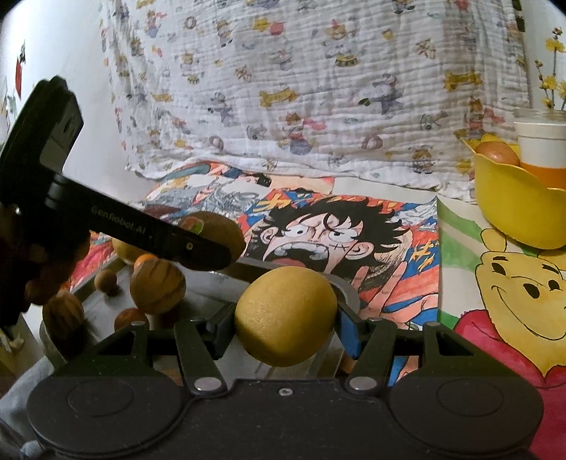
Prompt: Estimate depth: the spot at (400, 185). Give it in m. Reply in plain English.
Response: The depth at the spot at (400, 185) is 0.397 metres.

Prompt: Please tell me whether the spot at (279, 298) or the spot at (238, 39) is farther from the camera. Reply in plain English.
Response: Of the spot at (279, 298) and the spot at (238, 39), the one sitting further away is the spot at (238, 39).

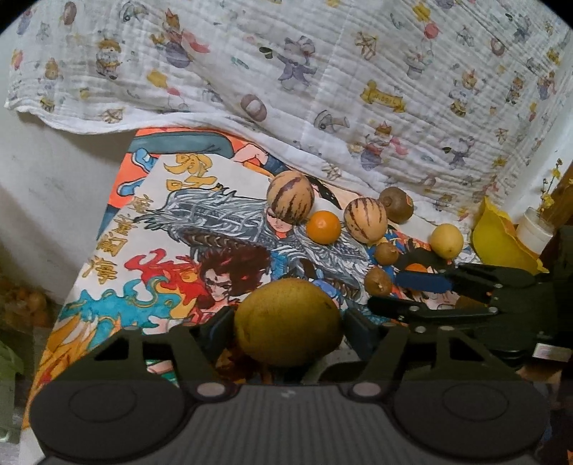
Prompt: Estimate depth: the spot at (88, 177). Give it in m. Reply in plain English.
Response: The depth at the spot at (88, 177) is 0.340 metres.

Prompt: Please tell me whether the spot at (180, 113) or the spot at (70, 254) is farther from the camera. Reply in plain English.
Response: Of the spot at (180, 113) and the spot at (70, 254), the one sitting further away is the spot at (70, 254).

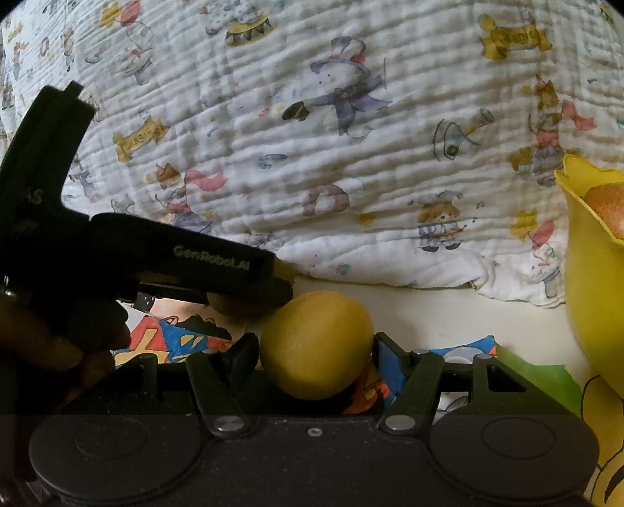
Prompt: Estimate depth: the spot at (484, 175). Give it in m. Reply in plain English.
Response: The depth at the spot at (484, 175) is 0.173 metres.

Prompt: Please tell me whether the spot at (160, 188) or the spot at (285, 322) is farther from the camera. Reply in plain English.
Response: Of the spot at (160, 188) and the spot at (285, 322), the one sitting further away is the spot at (160, 188).

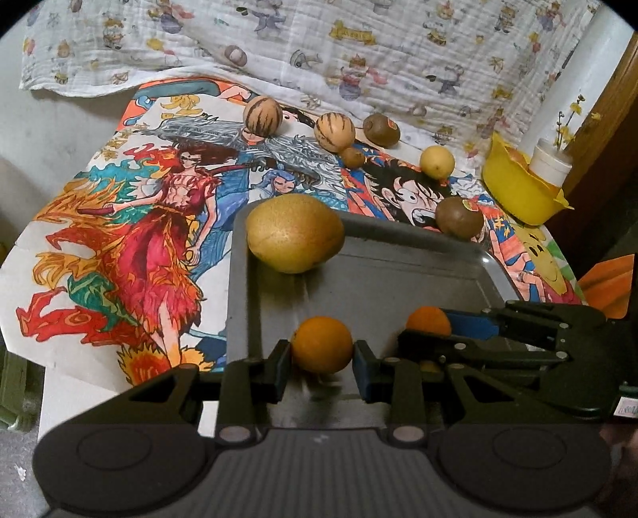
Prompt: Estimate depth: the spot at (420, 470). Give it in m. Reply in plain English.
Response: The depth at the spot at (420, 470) is 0.047 metres.

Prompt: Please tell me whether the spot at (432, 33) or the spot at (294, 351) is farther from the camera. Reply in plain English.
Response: Of the spot at (432, 33) and the spot at (294, 351), the one sitting further away is the spot at (432, 33).

